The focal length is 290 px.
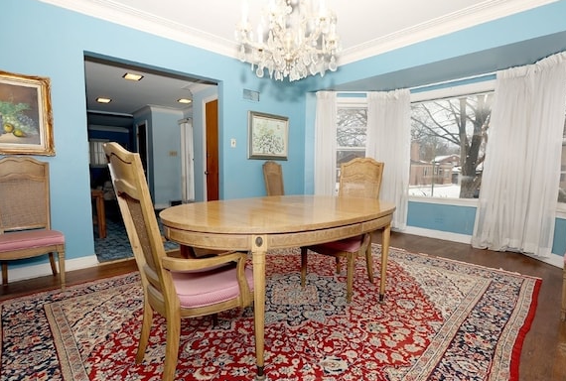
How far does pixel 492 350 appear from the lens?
4.94 feet

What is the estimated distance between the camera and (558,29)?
8.07 ft

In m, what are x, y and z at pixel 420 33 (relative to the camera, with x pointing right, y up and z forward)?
(1.54, 1.76, 3.24)

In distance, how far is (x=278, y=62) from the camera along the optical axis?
2410 millimetres

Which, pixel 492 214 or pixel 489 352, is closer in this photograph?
pixel 489 352

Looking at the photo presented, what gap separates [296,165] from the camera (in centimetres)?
475

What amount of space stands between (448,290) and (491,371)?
38.4 inches

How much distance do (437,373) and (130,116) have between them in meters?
8.56

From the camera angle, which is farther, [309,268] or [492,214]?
[492,214]

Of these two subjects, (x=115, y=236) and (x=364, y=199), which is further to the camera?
(x=115, y=236)

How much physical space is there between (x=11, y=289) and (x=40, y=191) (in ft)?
2.64

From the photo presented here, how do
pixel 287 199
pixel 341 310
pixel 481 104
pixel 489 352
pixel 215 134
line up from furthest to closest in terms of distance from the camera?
pixel 215 134 > pixel 481 104 > pixel 287 199 > pixel 341 310 > pixel 489 352

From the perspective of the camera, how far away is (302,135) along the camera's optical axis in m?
4.76

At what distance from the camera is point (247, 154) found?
4.04 meters

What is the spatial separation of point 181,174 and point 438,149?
5447 mm

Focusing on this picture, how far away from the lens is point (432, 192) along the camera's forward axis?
4251 mm

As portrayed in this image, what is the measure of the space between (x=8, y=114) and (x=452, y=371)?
3.59 metres

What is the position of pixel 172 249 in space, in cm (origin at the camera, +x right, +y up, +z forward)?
(-136, -73, 351)

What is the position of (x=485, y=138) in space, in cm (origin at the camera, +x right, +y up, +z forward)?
(266, 68, 378)

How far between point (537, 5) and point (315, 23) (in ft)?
6.62

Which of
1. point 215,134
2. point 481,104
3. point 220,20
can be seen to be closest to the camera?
point 220,20

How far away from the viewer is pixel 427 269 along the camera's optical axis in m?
2.73

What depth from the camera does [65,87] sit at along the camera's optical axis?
264 centimetres
